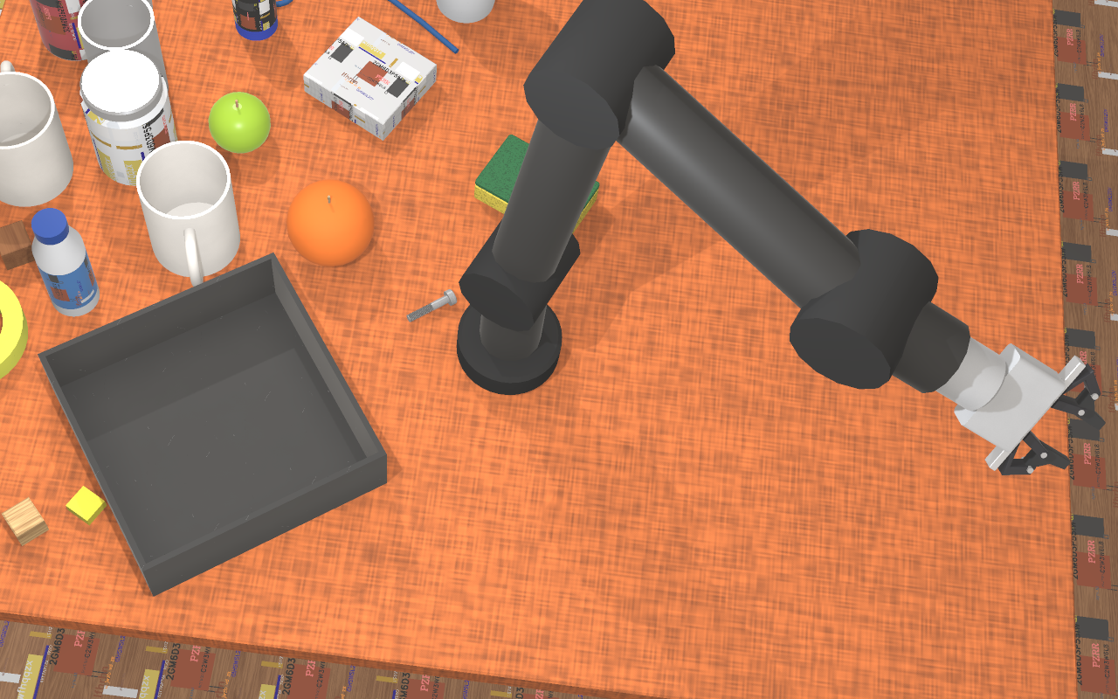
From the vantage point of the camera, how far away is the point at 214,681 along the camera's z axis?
213.5cm

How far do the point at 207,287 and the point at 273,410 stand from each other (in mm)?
128

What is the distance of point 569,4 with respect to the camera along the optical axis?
175.6 centimetres

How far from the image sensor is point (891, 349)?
3.585 ft

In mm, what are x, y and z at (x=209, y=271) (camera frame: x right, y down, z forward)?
(-334, -75, 1569)

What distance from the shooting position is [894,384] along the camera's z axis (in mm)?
1592

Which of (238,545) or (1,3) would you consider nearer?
(238,545)

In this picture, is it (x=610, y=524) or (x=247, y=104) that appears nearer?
(x=610, y=524)

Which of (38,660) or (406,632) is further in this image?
(38,660)

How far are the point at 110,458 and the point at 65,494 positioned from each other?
0.165 ft

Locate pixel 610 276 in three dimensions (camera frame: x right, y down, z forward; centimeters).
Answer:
(5.0, -7.2, 161.5)

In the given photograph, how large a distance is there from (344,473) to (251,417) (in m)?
0.138

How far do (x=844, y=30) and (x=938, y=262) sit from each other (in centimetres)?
29.3

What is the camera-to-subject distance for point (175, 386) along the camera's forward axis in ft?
4.980

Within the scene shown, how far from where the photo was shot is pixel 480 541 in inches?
58.37

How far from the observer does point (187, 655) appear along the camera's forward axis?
214.7 centimetres

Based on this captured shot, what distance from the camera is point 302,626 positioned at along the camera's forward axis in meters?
1.433
